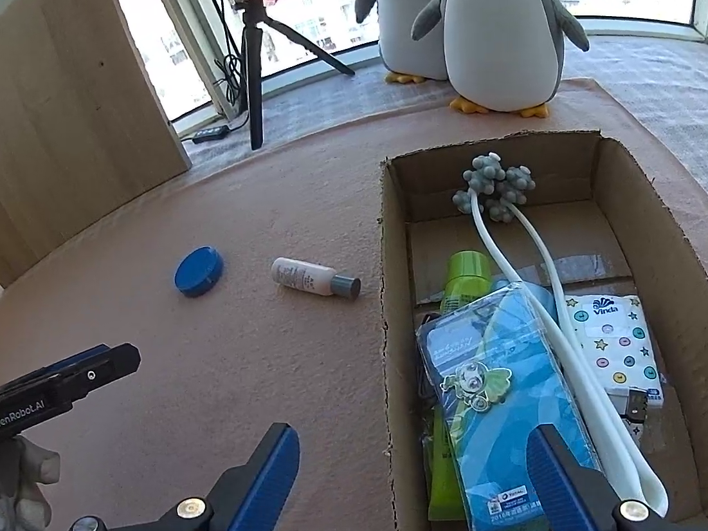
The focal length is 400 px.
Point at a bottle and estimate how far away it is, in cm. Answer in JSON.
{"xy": [299, 275], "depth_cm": 28.1}
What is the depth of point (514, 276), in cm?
20.9
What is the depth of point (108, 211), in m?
0.461
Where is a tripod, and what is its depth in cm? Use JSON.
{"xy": [253, 11], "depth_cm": 34.0}
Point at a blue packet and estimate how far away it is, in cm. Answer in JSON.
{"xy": [492, 368], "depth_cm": 17.9}
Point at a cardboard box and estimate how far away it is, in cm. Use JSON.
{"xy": [610, 234], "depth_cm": 26.2}
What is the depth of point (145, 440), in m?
0.255
